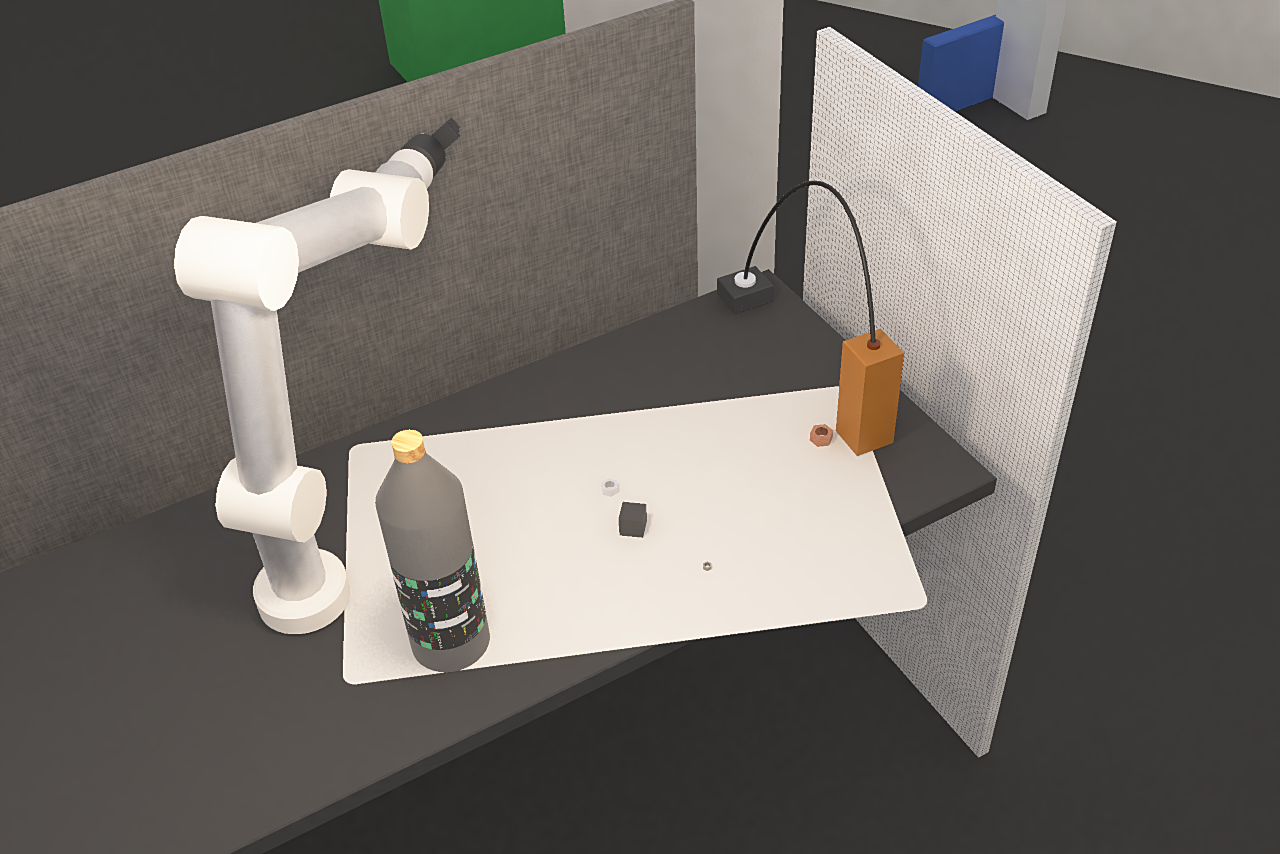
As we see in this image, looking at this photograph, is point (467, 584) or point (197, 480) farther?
point (197, 480)

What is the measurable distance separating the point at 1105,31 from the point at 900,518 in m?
2.480

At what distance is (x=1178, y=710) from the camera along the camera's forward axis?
2204 millimetres

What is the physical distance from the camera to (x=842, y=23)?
3894 millimetres

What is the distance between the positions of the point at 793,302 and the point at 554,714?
0.797 meters

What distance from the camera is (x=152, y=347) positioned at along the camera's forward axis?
1814mm

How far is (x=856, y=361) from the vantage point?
1.631m

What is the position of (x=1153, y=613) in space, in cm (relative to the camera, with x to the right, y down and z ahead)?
(87.6, 31.8, 234.6)

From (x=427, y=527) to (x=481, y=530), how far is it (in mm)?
310

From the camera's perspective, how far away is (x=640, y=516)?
1620 mm

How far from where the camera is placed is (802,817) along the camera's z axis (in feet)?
6.867

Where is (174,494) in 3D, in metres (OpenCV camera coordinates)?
(-0.669, 0.097, 1.978)

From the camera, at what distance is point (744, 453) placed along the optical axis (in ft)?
5.674

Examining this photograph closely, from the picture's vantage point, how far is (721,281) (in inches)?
76.17

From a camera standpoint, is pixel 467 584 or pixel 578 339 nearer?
pixel 467 584

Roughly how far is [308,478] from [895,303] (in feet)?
2.780

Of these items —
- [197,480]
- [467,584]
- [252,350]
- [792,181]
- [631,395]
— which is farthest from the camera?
[792,181]
